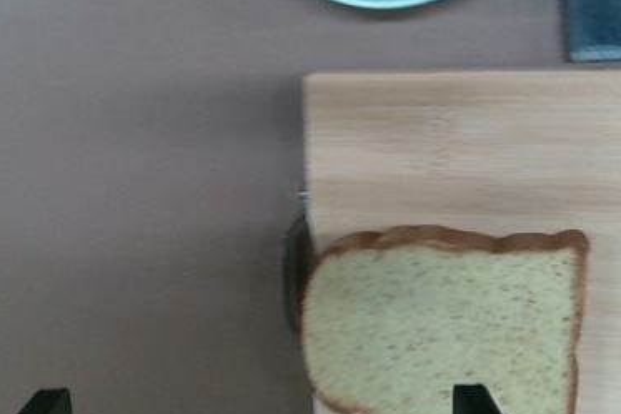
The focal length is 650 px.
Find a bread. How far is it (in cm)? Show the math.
Position in the image: (415, 311)
Edge pixels: (302, 324), (576, 343)
Span in the image = sqrt((576 - 302)**2 + (343 - 324)**2) = 275 px
True span ~ 13.9 cm
Distance = focal length * true span / span in the image = 650 * 13.9 / 275 = 32.9 cm
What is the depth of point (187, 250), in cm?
38.7
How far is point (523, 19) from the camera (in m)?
0.313
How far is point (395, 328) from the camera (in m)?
0.337
